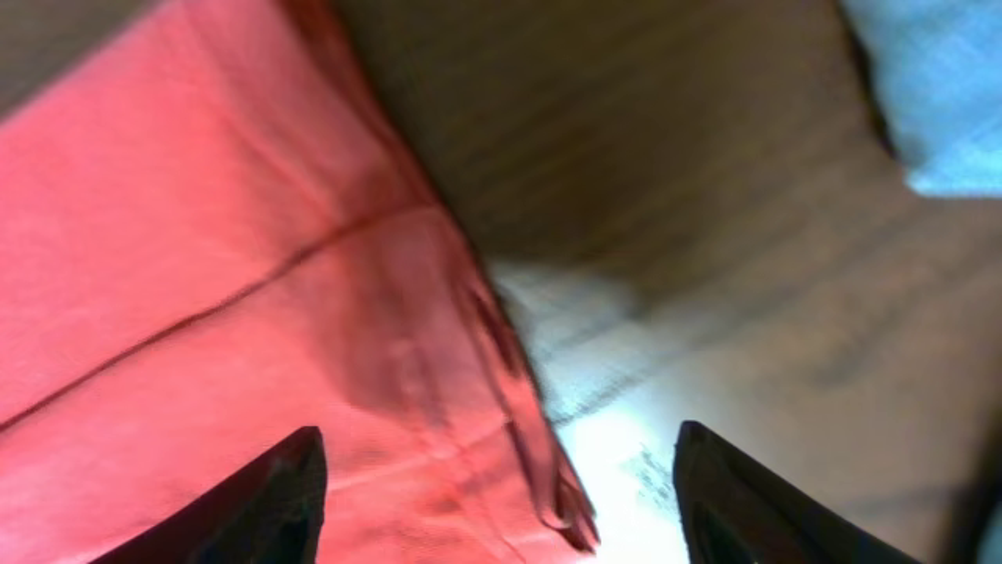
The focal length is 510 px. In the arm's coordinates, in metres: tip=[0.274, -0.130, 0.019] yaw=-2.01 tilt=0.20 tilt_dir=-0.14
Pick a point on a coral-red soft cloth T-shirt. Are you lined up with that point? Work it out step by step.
Coral-red soft cloth T-shirt: at (245, 296)
Spot straight below the gripper: (504, 389)
Gap right in the image ≈ -0.067 m
Gap up in the image ≈ 0.022 m
Image right, in the arm's axes = (cos(yaw), sin(yaw)) = (cos(-2.01), sin(-2.01)) = (-0.425, -0.905)
Image up, in the arm's axes = (-sin(yaw), cos(yaw)) = (0.905, -0.425)
Move = gap right × image right + gap up × image up = -0.067 × (-0.425, -0.905) + 0.022 × (0.905, -0.425) = (0.048, 0.051) m
Target = tip + move = (0.274, -0.130) + (0.048, 0.051) = (0.322, -0.079) m
Distance to move = √(0.048² + 0.051²) = 0.070 m
Lined up (within 0.02 m)? 0.070 ≥ 0.02, so no
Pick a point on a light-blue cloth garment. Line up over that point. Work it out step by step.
Light-blue cloth garment: at (930, 38)
Spot straight below the gripper: (504, 389)
Gap right in the image ≈ 0.072 m
Gap up in the image ≈ 0.076 m
Image right, in the arm's axes = (cos(yaw), sin(yaw)) = (cos(-2.01), sin(-2.01)) = (-0.425, -0.905)
Image up, in the arm's axes = (-sin(yaw), cos(yaw)) = (0.905, -0.425)
Move = gap right × image right + gap up × image up = 0.072 × (-0.425, -0.905) + 0.076 × (0.905, -0.425) = (0.038, -0.097) m
Target = tip + move = (0.274, -0.130) + (0.038, -0.097) = (0.312, -0.227) m
Distance to move = √(0.038² + (-0.097)²) = 0.104 m
Already lined up (within 0.02 m)? 0.104 ≥ 0.02, so no
